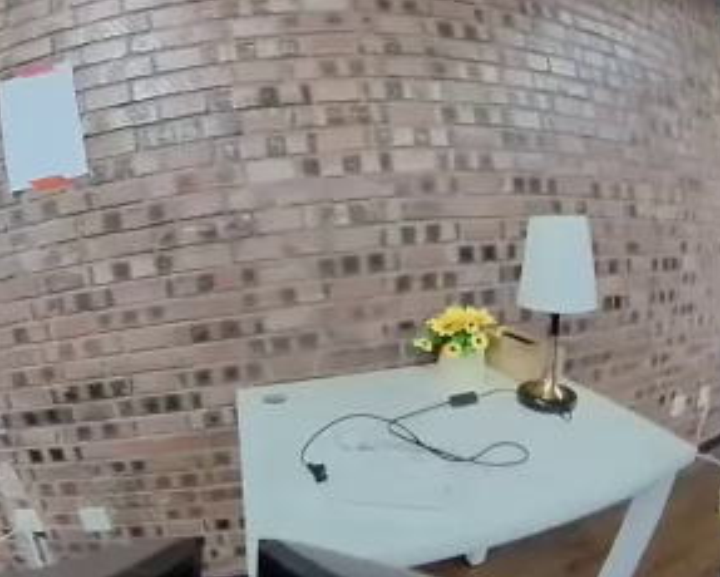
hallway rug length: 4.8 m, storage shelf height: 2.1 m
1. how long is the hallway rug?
the hallway rug is 4.8 m long.
2. So how far away from us is the point at (435, 144) in this picture? Measure in millimeters.
1022
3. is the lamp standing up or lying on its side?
standing upright
4. Going by depth from the camera, is the plug at (312, 467) the nearer one relative to the lamp at (558, 297)? (Y/N)
Y
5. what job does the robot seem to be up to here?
maybe plugging in the lamp or tidying its cord
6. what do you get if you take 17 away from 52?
35
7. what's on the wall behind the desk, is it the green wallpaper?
no, it's a brick wall
